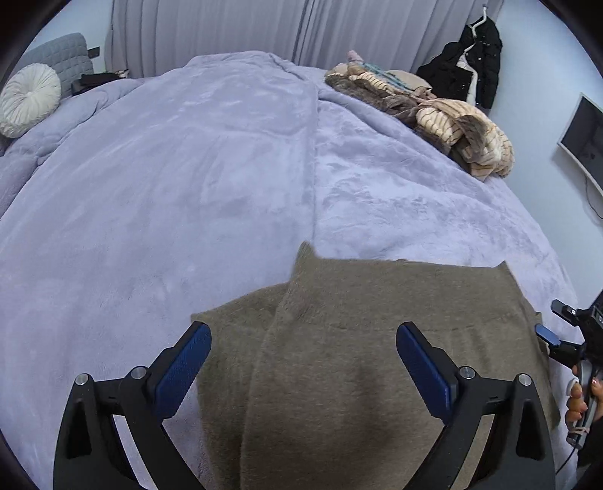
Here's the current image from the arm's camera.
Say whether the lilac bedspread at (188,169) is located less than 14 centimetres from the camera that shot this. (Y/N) N
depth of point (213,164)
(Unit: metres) 0.260 metres
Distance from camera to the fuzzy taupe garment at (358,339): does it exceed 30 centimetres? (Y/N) N
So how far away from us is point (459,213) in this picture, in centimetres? 30.2 centimetres
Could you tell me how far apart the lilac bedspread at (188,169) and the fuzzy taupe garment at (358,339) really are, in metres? 0.261 metres
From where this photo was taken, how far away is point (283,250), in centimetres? 21.9 centimetres
